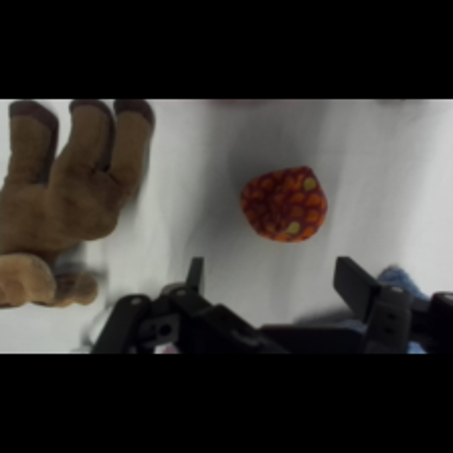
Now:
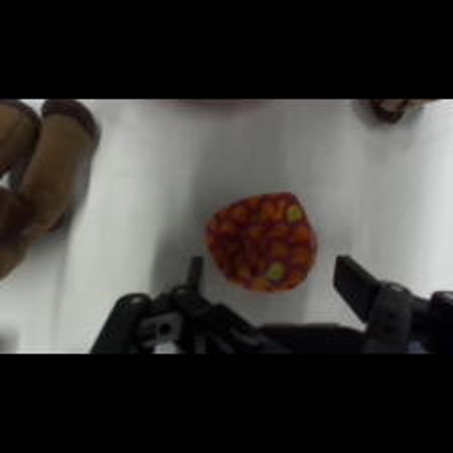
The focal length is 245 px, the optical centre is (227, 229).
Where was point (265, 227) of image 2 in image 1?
[287, 195]
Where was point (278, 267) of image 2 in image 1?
[295, 225]
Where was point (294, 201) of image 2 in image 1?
[310, 174]
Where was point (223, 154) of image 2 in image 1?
[253, 132]
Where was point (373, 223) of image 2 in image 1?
[377, 186]
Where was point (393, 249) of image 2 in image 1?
[393, 207]
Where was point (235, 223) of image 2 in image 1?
[264, 191]
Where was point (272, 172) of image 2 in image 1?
[293, 146]
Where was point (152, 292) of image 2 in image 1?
[200, 242]
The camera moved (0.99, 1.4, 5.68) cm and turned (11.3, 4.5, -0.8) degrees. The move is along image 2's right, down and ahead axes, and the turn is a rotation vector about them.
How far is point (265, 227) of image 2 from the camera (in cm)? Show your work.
In image 1: (287, 195)
Lens distortion: small
Without the rotation = (287, 195) rotated by (-11.3, -4.5, 0.8) degrees = (267, 244)
Parallax in y = 244 - 227 = 17 px
Pixels from centre = 244 - 229 = 15 px
Depth = (focal length · move down - pixels from centre · move ahead) / parallax = (245 · 1.4 - 15 · 5.68) / 17 = (343 - 85.2) / 17 = 257.8 / 17 = 15.2 cm
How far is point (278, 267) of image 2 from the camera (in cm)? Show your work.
In image 1: (295, 225)
Lens distortion: small
Without the rotation = (295, 225) rotated by (-11.3, -4.5, 0.8) degrees = (275, 274)
Parallax in y = 274 - 267 = 7 px, too small to triangulate
Depth by eye ≈ 14.8 cm
